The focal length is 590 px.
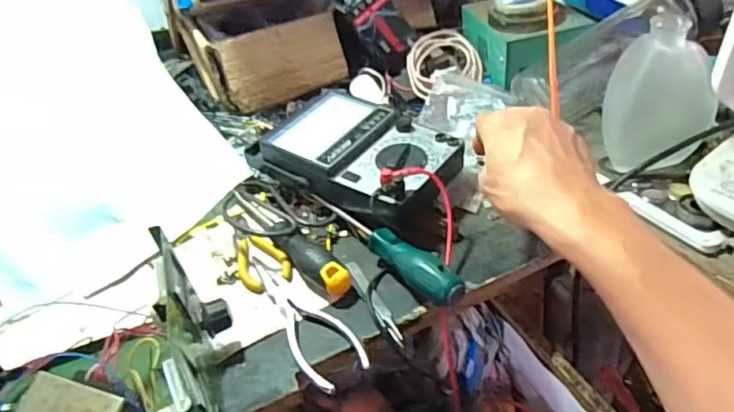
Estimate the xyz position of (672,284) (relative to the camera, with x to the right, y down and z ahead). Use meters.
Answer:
(0.173, 0.044, 0.340)

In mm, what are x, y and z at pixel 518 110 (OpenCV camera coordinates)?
(113, -72, 446)

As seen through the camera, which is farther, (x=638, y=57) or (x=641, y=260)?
(x=638, y=57)

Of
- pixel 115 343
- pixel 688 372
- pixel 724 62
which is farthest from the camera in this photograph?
pixel 724 62

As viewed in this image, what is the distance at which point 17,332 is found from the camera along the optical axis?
492mm

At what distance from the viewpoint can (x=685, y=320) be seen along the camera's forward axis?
0.330m

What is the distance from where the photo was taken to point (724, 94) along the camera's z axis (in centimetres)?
47.5

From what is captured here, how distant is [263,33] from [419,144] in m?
0.237

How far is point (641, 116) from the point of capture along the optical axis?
0.505m

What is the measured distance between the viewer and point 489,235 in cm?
51.4

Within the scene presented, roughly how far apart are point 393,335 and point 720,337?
0.210 meters

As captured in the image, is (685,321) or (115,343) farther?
(115,343)

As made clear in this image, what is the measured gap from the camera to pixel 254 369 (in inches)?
17.22

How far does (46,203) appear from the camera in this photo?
21.94 inches

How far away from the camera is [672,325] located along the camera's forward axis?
1.093 ft

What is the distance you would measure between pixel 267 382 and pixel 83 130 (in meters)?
0.338

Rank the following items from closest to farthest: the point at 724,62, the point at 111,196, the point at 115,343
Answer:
the point at 115,343 → the point at 724,62 → the point at 111,196

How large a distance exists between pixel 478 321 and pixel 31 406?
36.6 cm

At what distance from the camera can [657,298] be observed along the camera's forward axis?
34.2 cm

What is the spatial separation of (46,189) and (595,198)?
1.598 feet

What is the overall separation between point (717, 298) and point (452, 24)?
520mm

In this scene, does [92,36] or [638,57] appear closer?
[638,57]

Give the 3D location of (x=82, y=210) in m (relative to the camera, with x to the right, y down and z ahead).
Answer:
(-0.274, 0.004, 0.569)
